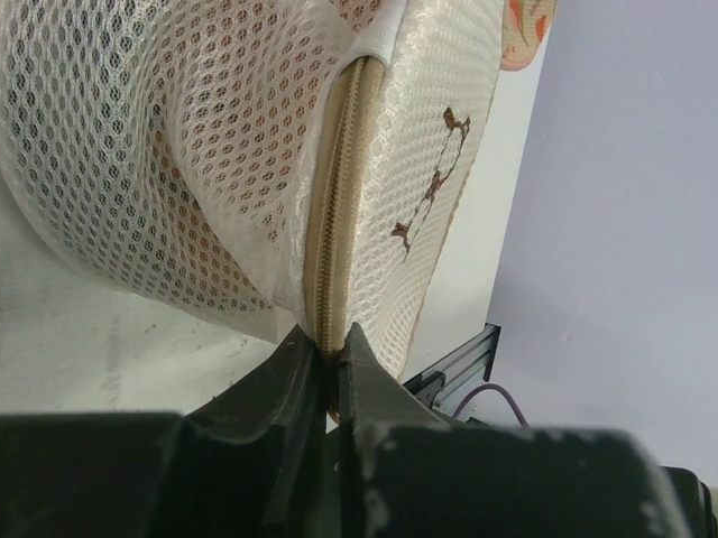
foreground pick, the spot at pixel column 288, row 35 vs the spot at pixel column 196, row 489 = the spot at pixel column 196, row 489
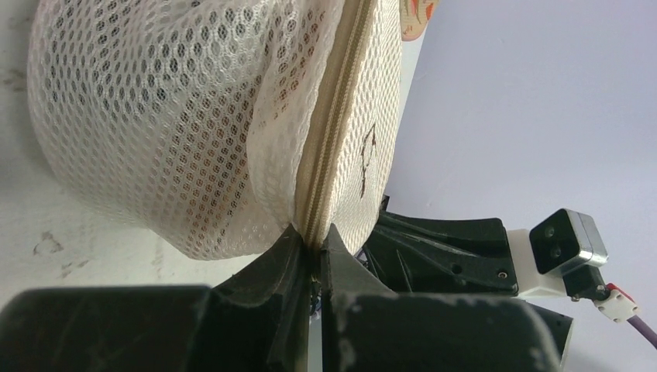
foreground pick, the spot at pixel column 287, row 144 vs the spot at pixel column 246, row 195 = the spot at pixel column 287, row 144
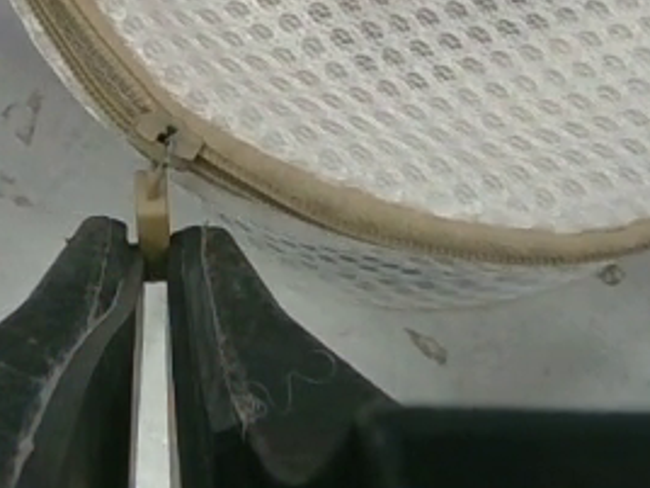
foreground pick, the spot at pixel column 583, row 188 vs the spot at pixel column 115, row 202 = the spot at pixel column 583, row 188
